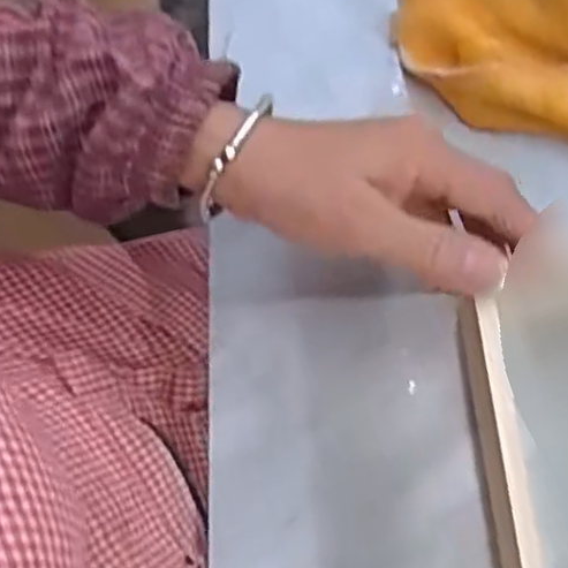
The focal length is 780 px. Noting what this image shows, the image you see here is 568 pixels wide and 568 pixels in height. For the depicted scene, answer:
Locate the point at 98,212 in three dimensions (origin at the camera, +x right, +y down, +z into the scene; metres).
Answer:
(-0.076, -0.030, 0.330)

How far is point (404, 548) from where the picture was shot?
1.070ft

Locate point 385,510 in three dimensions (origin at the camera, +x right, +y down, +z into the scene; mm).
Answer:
(44, 97, 332)

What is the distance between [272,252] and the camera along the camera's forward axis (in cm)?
37.3

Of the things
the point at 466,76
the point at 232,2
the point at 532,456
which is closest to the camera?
the point at 532,456

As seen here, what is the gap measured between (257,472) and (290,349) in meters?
0.056

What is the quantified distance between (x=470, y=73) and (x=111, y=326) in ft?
0.696

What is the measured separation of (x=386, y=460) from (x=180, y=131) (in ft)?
0.535

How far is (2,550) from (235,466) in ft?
0.554

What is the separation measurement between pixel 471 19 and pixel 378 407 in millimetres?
202

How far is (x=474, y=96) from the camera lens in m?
0.373

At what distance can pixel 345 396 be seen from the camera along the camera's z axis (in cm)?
34.7

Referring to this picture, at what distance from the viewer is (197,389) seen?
0.399m

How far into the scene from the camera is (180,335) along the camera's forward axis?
0.408 metres

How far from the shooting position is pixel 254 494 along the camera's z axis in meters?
0.340

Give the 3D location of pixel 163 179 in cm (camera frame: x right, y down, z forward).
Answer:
(-4.6, -4.0, 30.6)

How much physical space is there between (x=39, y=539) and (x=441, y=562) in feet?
0.608

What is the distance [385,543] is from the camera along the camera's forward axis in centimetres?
32.8

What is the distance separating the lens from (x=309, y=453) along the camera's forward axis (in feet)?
1.126

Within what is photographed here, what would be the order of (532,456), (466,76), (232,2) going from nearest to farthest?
(532,456)
(466,76)
(232,2)

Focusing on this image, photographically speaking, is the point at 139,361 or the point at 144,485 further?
the point at 139,361

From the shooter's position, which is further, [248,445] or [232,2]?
[232,2]

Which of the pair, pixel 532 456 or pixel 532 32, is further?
pixel 532 32
